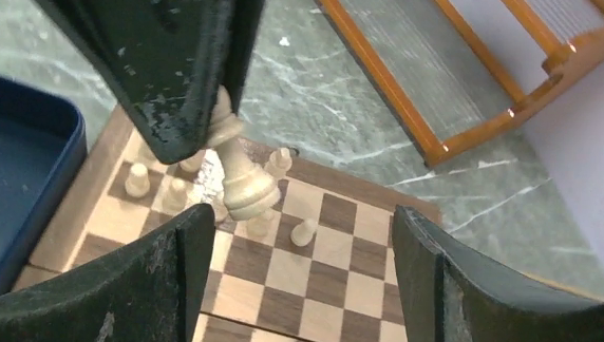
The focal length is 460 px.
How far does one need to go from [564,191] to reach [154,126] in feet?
1.712

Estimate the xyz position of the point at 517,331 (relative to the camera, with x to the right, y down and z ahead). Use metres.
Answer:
(0.025, 0.018, 0.052)

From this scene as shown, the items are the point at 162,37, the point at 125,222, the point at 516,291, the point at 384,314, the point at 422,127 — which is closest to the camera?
the point at 516,291

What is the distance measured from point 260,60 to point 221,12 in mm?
365

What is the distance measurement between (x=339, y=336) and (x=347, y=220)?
92 mm

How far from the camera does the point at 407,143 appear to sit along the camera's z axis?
0.472 meters

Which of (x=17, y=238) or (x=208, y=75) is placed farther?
(x=17, y=238)

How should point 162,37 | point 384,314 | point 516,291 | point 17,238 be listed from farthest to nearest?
point 384,314
point 17,238
point 162,37
point 516,291

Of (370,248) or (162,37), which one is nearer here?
(162,37)

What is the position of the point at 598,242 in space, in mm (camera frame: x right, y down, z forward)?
(325, 78, 488)

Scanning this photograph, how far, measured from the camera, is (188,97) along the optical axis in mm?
114

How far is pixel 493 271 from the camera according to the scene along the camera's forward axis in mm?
86

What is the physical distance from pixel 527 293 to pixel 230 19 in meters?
0.086

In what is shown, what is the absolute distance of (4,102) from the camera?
322 mm

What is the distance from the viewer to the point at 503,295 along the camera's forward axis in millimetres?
71

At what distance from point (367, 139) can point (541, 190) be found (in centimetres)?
21.6

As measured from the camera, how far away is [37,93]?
307 mm

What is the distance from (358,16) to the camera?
1.774 feet

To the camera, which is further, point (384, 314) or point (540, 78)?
point (540, 78)

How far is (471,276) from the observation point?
0.084 meters

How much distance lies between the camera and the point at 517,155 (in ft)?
1.708

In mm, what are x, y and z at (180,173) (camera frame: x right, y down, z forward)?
(-91, 2, 346)

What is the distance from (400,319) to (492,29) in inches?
16.03
